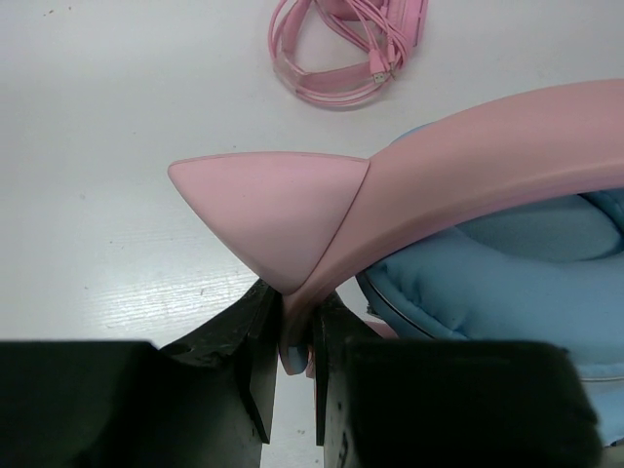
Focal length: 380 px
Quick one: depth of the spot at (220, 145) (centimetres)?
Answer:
50.9 centimetres
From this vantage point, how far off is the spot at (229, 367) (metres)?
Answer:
0.062 metres
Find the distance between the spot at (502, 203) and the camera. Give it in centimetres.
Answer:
7.3 centimetres
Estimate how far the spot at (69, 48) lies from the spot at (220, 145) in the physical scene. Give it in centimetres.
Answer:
24.1 centimetres
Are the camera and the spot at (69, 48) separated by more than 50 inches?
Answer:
no
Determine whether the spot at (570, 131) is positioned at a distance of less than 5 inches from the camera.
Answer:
yes
